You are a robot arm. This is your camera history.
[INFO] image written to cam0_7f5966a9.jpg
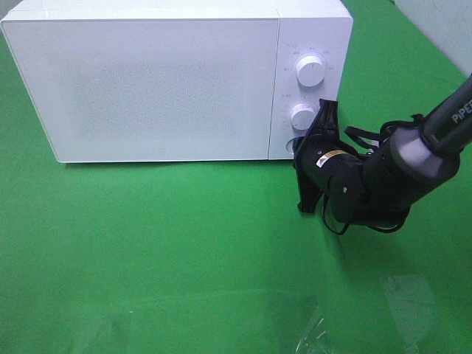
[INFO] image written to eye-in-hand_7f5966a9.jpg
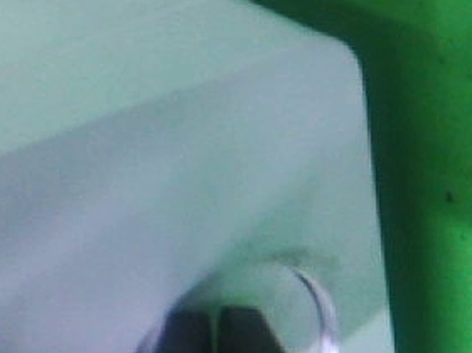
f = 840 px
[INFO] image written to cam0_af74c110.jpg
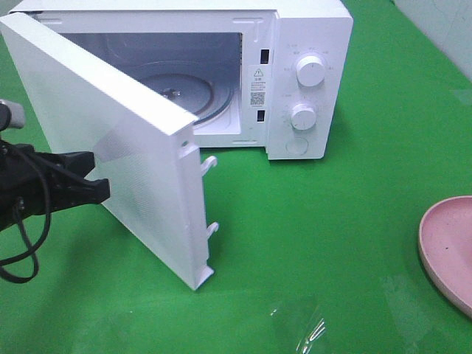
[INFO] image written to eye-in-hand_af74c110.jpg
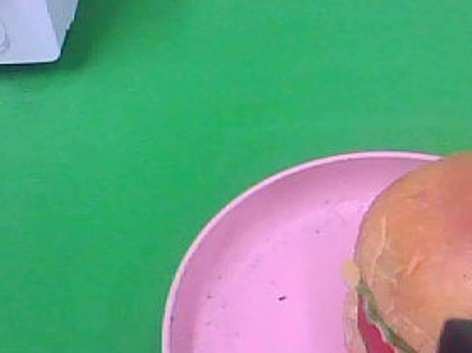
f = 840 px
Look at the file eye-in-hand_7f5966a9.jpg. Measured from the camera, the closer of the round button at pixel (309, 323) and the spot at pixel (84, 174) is the spot at pixel (84, 174).
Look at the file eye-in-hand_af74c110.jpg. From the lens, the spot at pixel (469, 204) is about 29.4 cm away.
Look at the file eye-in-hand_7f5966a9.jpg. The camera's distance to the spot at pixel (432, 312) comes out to 14.7 cm.
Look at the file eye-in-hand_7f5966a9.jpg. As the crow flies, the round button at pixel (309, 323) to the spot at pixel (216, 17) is 4.9 cm.
